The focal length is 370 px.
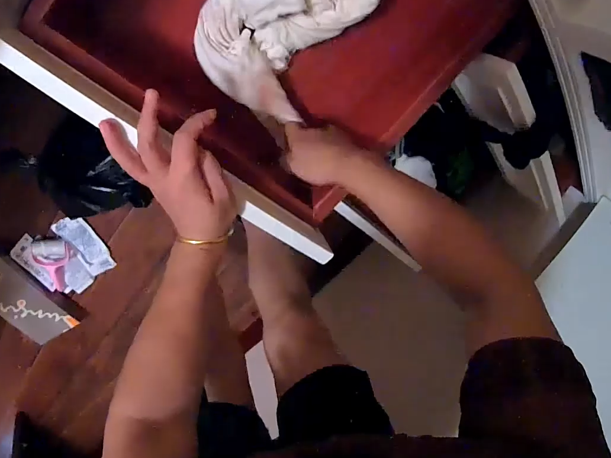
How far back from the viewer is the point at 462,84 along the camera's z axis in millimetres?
530

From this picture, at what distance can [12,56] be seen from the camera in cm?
20.6

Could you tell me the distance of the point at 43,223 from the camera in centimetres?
78.1

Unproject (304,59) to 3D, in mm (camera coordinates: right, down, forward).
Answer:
(2, -228, 456)

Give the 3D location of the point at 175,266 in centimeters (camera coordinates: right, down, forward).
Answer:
(-12.3, 3.8, 33.3)

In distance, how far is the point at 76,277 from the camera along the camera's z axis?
894 millimetres

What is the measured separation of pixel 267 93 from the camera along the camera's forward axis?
1.421ft

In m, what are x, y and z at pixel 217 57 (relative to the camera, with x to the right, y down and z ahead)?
(-0.101, -0.201, 0.385)

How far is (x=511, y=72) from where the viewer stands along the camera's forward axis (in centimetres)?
37.9

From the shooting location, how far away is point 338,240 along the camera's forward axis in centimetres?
105.4

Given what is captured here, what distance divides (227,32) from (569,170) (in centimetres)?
74.6

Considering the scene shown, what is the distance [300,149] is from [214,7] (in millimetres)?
198

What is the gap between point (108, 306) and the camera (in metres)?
1.052

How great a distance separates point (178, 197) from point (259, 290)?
0.414 meters

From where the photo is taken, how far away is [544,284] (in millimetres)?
603
